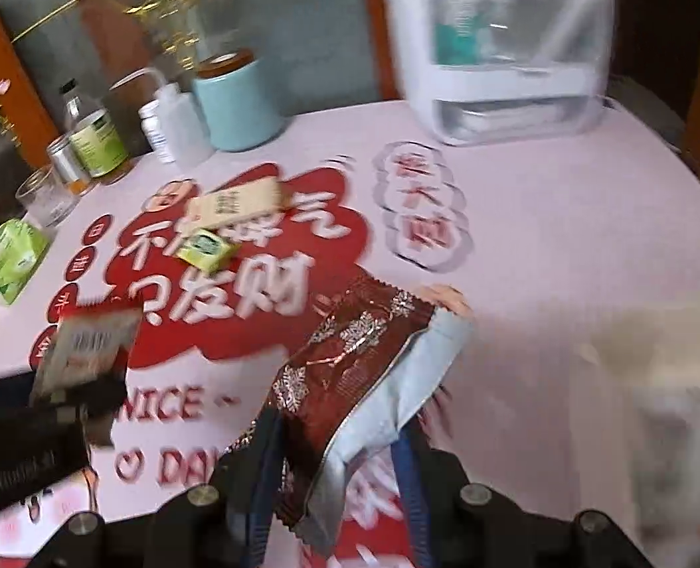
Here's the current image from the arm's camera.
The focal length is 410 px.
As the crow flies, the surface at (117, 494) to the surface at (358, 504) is 0.198 metres.
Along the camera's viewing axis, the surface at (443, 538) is 0.066 metres out.
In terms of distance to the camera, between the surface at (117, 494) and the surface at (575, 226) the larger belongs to the surface at (575, 226).
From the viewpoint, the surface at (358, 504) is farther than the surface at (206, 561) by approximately 0.179 metres.
